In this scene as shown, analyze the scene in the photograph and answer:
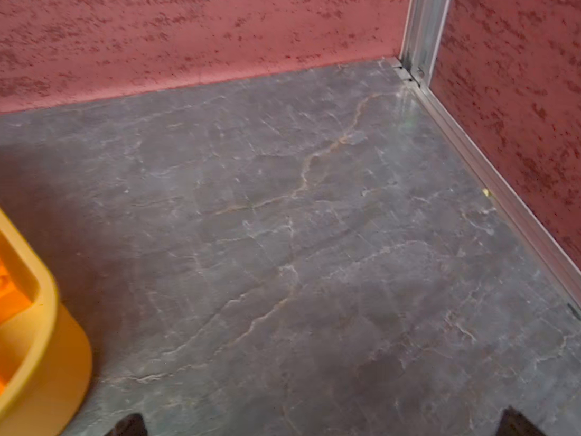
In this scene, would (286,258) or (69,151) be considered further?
(69,151)

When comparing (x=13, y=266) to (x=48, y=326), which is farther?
(x=13, y=266)

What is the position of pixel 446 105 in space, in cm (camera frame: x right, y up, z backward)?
(20.2, 13.4, -45.1)

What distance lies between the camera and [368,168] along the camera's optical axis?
31.5cm

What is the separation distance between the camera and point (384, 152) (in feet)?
1.07

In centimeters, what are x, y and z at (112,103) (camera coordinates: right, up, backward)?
(-18.5, 11.2, -39.4)

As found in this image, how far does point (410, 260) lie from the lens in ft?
0.83

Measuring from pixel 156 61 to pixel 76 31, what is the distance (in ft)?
0.24

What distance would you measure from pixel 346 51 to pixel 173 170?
273 mm

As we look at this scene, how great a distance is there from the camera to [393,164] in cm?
31.6

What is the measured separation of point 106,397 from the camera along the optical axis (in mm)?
207

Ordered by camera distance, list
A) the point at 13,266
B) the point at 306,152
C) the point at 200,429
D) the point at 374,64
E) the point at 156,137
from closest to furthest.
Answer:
the point at 200,429 < the point at 13,266 < the point at 306,152 < the point at 156,137 < the point at 374,64

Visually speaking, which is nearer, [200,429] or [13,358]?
[200,429]

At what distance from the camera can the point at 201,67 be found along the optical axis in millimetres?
435

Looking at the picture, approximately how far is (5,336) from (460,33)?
1.592 ft

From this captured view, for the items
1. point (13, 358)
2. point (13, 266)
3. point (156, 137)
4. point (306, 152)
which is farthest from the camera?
point (156, 137)

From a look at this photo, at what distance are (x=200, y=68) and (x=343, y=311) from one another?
331 millimetres

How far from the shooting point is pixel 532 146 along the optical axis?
324 mm

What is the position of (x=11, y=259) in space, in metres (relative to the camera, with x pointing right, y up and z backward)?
(-0.194, -0.028, -0.264)

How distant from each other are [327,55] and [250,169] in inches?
8.63

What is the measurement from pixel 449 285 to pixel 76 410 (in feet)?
0.78

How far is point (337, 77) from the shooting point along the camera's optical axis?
40.8 centimetres

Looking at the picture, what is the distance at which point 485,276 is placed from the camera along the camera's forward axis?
0.24 m
